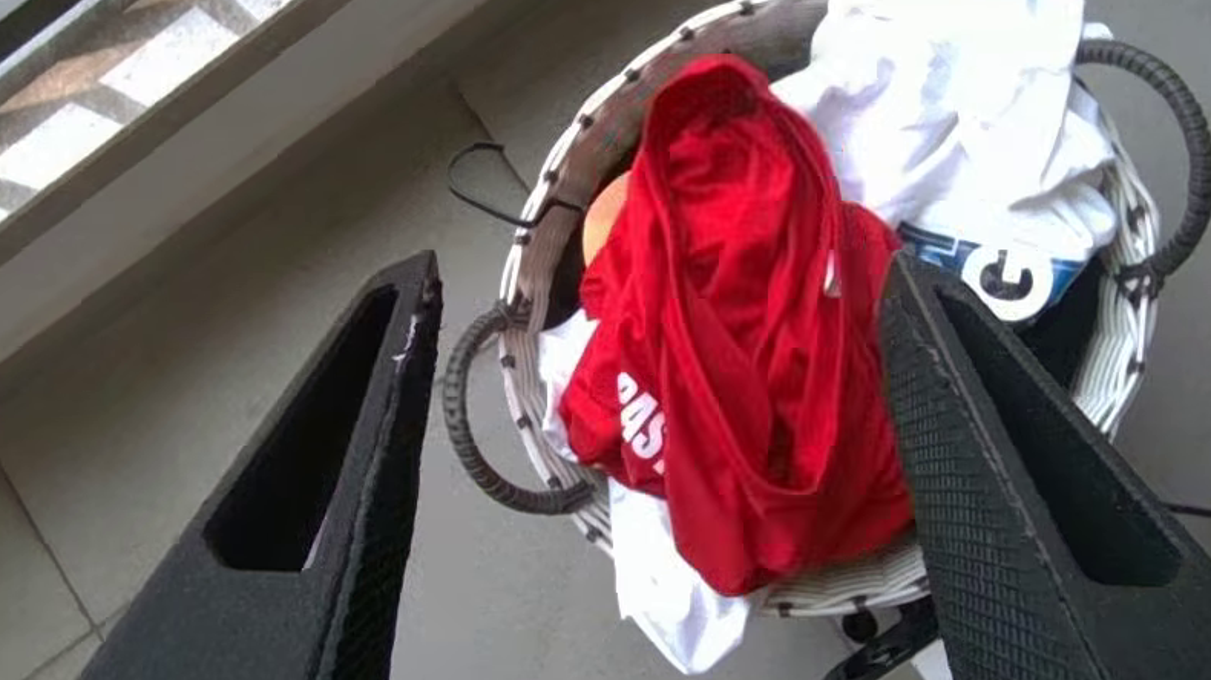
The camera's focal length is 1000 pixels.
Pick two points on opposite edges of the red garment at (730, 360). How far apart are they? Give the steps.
Physical span ≈ 29.1 cm
Opposite edges: (715, 57), (743, 592)
Apparent span = √((743 - 715)² + (592 - 57)²) = 536 px
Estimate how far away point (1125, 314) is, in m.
0.56
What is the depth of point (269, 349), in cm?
103.2
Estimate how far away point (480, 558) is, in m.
0.99
